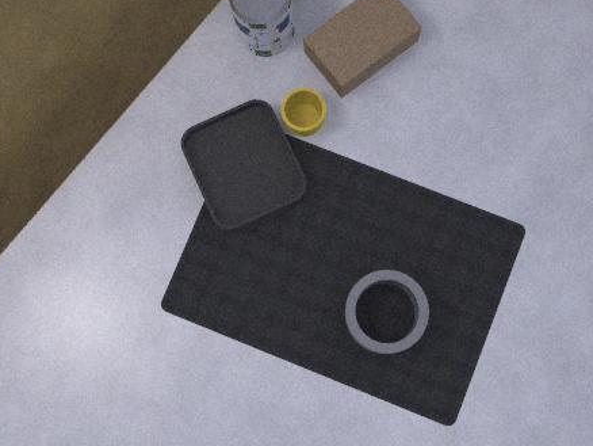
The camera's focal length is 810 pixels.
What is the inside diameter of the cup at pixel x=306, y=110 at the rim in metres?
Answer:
0.047 metres
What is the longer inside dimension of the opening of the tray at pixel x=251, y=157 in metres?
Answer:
0.136 metres
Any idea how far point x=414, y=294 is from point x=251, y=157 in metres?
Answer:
0.275 metres
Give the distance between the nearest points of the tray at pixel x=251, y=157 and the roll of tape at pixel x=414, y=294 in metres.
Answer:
0.129 metres
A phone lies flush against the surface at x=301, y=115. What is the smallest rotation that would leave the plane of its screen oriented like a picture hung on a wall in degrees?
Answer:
90°
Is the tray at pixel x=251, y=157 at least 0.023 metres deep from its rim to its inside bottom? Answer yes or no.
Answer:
no
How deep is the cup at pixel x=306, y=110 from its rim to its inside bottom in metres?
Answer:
0.039 metres
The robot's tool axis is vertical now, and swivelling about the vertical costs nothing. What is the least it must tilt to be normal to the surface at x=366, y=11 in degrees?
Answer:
0°
